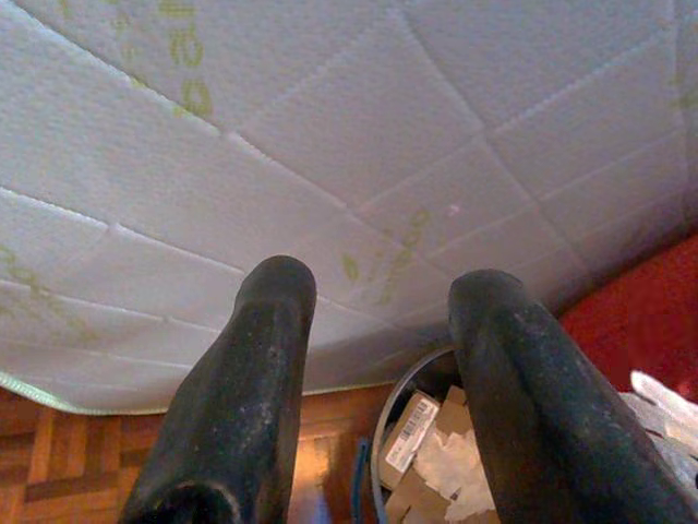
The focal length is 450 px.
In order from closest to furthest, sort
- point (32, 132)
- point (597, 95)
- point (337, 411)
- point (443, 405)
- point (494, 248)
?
point (32, 132) → point (597, 95) → point (494, 248) → point (443, 405) → point (337, 411)

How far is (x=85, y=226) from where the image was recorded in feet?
0.878

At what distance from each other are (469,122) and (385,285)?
190mm

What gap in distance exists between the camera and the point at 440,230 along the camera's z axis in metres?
0.335

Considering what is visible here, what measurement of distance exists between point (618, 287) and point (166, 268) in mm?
409

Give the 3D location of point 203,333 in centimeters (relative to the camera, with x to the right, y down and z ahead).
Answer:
(-14.3, 6.8, 43.1)

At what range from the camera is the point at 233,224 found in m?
0.288

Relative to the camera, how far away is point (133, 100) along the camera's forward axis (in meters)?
0.199

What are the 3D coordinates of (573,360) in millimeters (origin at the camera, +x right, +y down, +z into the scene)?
(33, 14, 65)

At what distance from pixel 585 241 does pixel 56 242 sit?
40.7 centimetres

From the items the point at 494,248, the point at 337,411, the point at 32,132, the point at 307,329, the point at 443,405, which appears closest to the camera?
the point at 307,329

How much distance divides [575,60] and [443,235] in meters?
0.151

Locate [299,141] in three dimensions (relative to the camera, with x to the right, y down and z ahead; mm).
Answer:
(-27, -64, 234)

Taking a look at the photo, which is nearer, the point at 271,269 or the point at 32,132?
the point at 271,269

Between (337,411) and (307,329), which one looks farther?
(337,411)

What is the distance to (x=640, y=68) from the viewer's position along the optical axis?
229 millimetres

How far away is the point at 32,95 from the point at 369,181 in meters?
0.171

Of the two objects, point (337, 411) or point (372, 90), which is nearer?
point (372, 90)

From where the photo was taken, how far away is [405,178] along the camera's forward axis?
0.902 ft

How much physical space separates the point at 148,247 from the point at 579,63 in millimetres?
275

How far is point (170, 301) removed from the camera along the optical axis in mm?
366

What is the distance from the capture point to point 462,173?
0.915ft

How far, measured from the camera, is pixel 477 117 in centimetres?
24.0
